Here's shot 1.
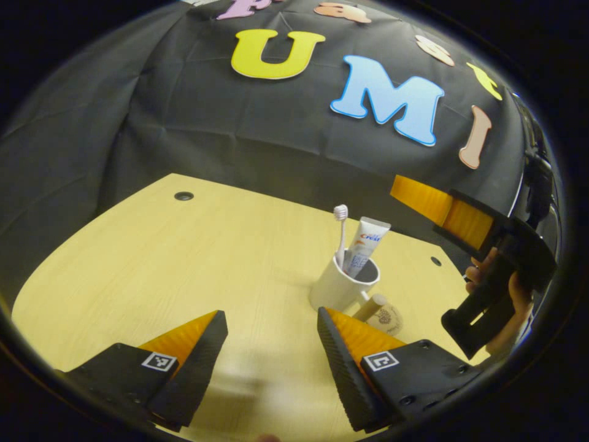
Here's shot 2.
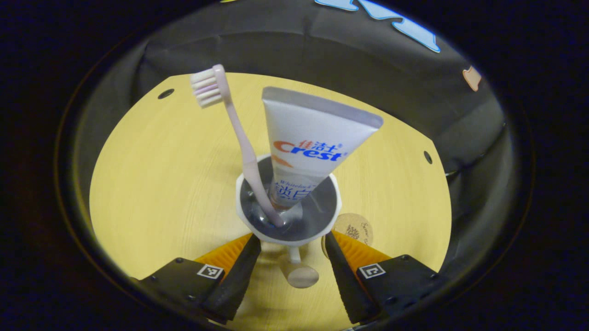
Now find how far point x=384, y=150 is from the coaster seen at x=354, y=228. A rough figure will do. about 25 cm
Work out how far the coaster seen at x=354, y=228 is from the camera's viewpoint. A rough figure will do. about 21 cm
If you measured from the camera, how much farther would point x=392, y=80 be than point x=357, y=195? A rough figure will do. about 9 cm
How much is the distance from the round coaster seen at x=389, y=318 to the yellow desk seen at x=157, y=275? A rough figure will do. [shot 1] about 44 cm
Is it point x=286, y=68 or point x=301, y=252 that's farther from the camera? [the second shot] point x=286, y=68
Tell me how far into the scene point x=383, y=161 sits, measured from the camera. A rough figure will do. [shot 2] about 31 cm
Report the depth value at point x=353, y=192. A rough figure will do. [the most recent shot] about 25 cm
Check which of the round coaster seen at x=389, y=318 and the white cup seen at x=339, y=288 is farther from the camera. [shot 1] the round coaster
